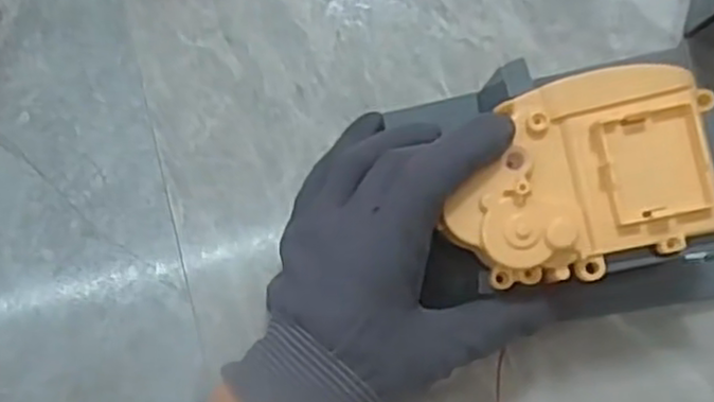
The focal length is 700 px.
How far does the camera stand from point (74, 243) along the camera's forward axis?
1.110 ft

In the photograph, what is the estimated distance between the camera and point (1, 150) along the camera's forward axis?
1.122 ft

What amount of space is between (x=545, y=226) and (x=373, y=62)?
0.124 metres

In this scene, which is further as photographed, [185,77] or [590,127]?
[185,77]

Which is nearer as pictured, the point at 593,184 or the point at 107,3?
the point at 593,184

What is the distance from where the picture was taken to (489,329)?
294mm

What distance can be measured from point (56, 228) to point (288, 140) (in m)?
0.125

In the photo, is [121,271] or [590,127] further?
[121,271]

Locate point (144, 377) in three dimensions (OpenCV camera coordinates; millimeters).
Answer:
(-105, 87, 330)

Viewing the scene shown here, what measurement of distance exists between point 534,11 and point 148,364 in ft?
0.814

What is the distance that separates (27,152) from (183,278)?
10.5cm

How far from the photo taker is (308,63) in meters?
0.357

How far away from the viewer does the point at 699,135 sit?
298 mm

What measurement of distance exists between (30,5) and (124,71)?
64mm

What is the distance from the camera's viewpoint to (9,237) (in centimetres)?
33.5

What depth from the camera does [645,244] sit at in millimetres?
293

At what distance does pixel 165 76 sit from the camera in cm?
35.5

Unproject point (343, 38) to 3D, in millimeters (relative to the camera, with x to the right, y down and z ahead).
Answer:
(-10, -78, 360)

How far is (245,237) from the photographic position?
0.341 metres

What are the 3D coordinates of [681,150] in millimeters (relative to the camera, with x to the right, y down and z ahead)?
(116, -17, 297)

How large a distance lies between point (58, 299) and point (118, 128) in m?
0.093
